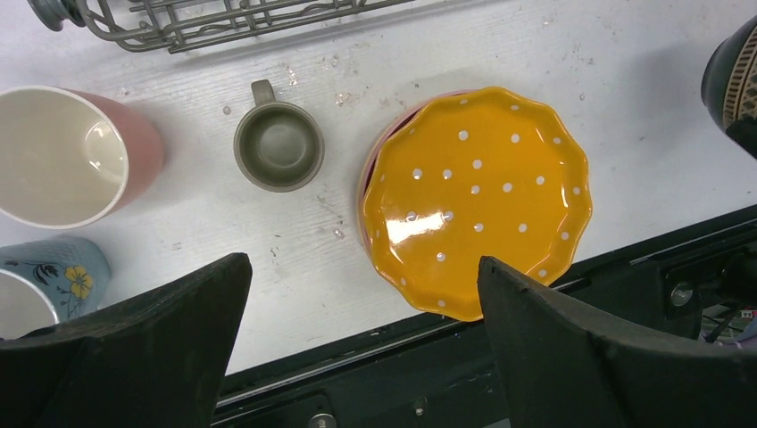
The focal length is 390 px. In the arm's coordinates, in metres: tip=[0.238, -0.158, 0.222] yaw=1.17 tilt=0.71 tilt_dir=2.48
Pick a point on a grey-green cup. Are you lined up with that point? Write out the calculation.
Grey-green cup: at (279, 149)
Spot straight below the gripper: (322, 190)
Offset right in the picture ≈ -0.038 m
Offset up in the picture ≈ 0.037 m
Picture right, in the arm's axes = (cos(yaw), sin(yaw)) = (cos(1.17), sin(1.17)) = (0.390, 0.921)
Picture up, in the arm's axes = (-sin(yaw), cos(yaw)) = (-0.921, 0.390)
Move = offset right * picture right + offset up * picture up = -0.038 * (0.390, 0.921) + 0.037 * (-0.921, 0.390) = (-0.049, -0.021) m
Goal = tip + move = (0.238, -0.158) + (-0.049, -0.021) = (0.189, -0.179) m
Length of the move = sqrt((-0.049)^2 + (-0.021)^2) = 0.053 m
Lined up (within 0.02 m)? 0.053 >= 0.02, so no
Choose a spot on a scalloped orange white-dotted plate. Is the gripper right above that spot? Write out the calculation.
Scalloped orange white-dotted plate: at (477, 193)
Spot straight below the gripper: (322, 190)
Offset right in the picture ≈ 0.126 m
Offset up in the picture ≈ 0.001 m
Picture right, in the arm's axes = (cos(yaw), sin(yaw)) = (cos(1.17), sin(1.17)) = (0.390, 0.921)
Picture up, in the arm's axes = (-sin(yaw), cos(yaw)) = (-0.921, 0.390)
Move = offset right * picture right + offset up * picture up = 0.126 * (0.390, 0.921) + 0.001 * (-0.921, 0.390) = (0.048, 0.116) m
Goal = tip + move = (0.238, -0.158) + (0.048, 0.116) = (0.286, -0.042) m
Length of the move = sqrt(0.048^2 + 0.116^2) = 0.126 m
Lined up (within 0.02 m)? 0.126 >= 0.02, so no
